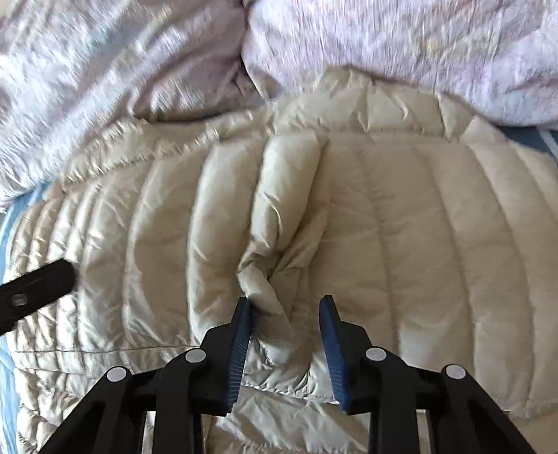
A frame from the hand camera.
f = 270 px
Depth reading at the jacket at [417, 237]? 5.7 in
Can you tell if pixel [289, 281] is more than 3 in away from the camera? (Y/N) Y
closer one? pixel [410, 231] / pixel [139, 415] Pixel [139, 415]
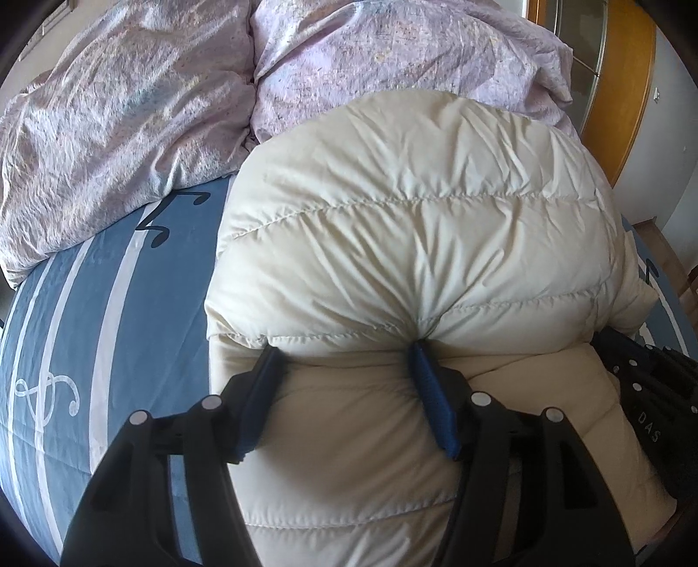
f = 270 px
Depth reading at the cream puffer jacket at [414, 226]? 3.7 in
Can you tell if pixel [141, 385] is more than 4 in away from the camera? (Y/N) Y
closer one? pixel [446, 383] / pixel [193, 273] Pixel [446, 383]
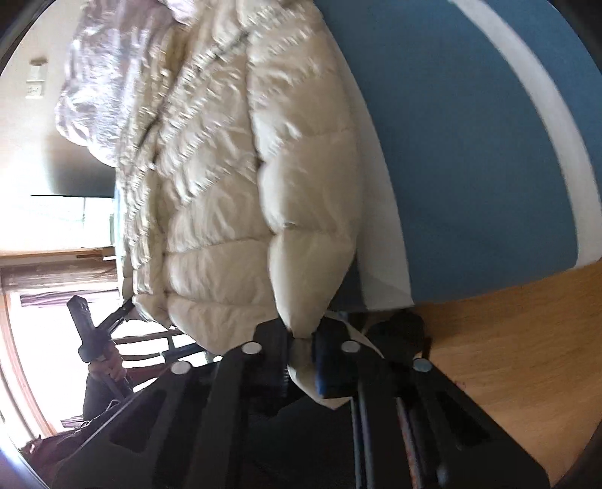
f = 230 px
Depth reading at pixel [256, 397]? 2.4 in
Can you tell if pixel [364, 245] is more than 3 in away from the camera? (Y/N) Y
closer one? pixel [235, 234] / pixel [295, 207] Pixel [295, 207]
